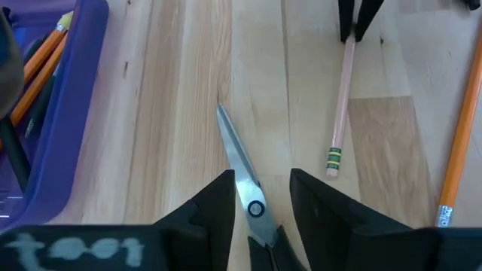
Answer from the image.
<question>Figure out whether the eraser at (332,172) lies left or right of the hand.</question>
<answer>Right</answer>
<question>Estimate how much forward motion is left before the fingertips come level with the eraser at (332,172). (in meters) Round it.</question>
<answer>Around 0.05 m</answer>
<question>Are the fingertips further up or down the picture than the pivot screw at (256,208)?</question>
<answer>Up</answer>
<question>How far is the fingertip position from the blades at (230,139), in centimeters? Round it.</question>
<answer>Around 8 cm</answer>
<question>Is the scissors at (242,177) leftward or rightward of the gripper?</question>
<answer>Left</answer>
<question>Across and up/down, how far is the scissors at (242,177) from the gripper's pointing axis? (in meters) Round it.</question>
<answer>Left by 0.01 m; down by 0.03 m</answer>
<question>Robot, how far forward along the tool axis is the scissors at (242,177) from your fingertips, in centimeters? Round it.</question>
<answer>Around 5 cm</answer>
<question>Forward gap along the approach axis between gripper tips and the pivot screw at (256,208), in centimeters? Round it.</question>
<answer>Around 4 cm</answer>
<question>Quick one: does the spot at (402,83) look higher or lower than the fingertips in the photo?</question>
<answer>Higher</answer>
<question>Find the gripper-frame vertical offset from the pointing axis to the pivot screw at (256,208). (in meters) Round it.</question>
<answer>Down by 0.04 m</answer>
